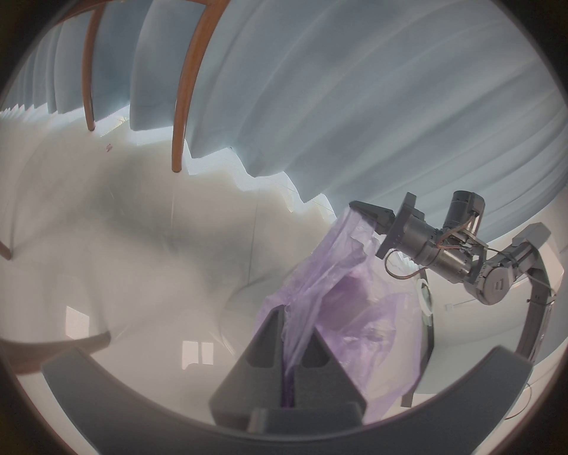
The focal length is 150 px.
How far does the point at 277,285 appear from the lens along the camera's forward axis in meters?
0.406

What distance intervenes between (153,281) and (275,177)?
0.497 meters

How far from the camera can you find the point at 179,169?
348 mm

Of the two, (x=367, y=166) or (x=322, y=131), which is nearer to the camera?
(x=322, y=131)

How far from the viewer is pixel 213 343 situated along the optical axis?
256 millimetres

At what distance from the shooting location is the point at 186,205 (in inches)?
13.34

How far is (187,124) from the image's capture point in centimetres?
28.5

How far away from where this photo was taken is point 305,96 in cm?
25.5

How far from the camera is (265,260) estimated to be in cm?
41.4

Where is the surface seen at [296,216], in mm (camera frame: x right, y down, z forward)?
(45, -45, 556)

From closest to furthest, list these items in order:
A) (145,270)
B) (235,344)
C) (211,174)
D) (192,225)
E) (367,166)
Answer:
(145,270) → (235,344) → (192,225) → (211,174) → (367,166)

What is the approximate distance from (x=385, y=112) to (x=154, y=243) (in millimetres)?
619

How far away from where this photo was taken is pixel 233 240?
382 mm

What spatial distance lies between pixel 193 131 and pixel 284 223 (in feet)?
1.221

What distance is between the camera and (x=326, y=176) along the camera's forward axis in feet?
1.497

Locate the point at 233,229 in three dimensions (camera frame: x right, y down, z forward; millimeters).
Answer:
(-134, 3, 393)

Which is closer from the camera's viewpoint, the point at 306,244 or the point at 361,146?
the point at 361,146

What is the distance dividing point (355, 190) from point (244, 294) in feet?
1.724

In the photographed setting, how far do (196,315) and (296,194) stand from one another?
51.6 cm

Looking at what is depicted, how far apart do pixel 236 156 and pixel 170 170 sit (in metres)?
0.222

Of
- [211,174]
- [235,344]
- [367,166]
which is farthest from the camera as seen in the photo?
[367,166]

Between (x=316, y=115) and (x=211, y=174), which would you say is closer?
(x=316, y=115)

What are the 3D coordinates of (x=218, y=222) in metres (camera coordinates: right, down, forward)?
(-0.169, -0.015, 0.374)
